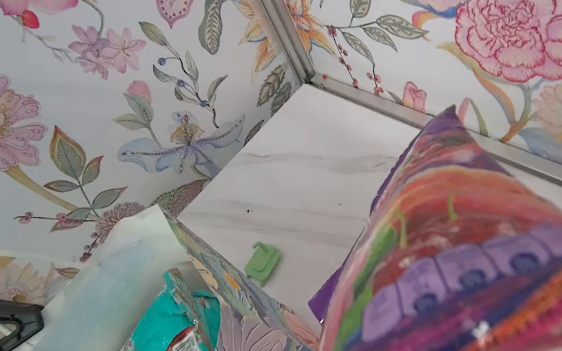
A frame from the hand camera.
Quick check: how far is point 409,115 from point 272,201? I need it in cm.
27 centimeters

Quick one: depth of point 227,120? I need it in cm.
79 centimeters

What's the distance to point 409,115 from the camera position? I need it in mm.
638 millimeters

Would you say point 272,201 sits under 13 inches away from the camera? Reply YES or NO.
NO

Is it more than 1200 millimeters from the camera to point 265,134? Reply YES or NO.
NO

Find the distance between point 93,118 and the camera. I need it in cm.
65 centimeters

